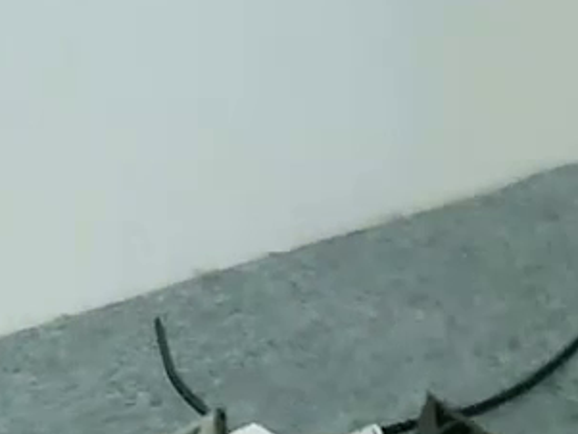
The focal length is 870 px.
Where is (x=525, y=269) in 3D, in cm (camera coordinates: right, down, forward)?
(12.3, 2.7, 44.7)

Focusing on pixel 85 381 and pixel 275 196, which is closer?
pixel 85 381

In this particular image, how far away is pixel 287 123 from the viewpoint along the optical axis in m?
0.483

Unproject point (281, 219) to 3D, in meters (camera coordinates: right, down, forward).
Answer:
(-0.004, 0.002, 0.501)

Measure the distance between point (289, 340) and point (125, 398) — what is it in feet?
0.272

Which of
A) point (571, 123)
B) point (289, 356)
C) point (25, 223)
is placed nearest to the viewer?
point (289, 356)

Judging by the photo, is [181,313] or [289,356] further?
[181,313]

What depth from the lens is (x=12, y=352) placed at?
0.457 m

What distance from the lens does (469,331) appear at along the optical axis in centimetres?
40.6

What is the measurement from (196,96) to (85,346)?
143 millimetres

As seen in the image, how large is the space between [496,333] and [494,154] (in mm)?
162

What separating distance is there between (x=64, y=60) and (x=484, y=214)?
25.0cm

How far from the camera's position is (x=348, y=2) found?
471 mm

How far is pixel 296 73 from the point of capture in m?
0.475

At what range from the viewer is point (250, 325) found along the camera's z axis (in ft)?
1.455

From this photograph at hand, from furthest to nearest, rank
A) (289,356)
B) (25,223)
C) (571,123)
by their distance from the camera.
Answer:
(571,123) > (25,223) > (289,356)

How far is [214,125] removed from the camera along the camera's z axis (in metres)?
0.471

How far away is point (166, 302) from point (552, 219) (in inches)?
8.79

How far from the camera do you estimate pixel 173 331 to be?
17.71 inches

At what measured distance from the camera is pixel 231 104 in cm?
46.9

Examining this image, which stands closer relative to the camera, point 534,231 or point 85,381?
point 85,381

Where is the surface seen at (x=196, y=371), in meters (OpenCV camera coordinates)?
(-0.044, 0.074, 0.414)

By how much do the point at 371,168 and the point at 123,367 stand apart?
0.606ft
